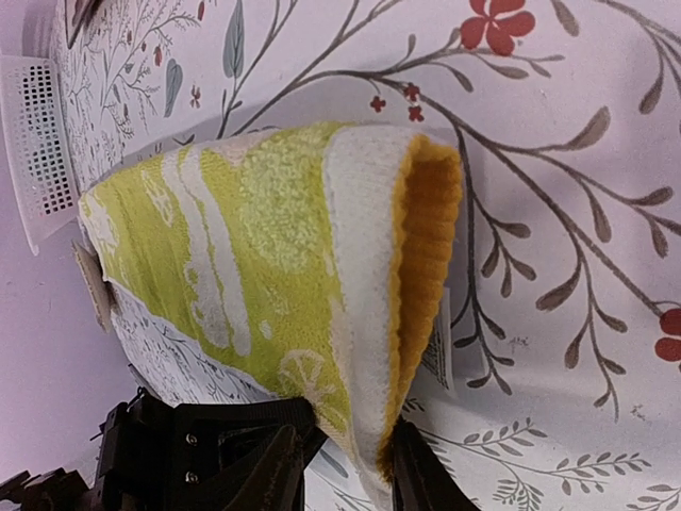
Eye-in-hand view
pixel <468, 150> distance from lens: 7.2 centimetres
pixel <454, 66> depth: 6.6 centimetres
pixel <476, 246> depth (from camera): 7.8 centimetres
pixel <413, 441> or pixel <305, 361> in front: Pixel <413, 441>
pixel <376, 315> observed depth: 7.9 centimetres
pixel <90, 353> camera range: 68.8 centimetres
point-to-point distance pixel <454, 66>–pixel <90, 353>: 91.6 centimetres
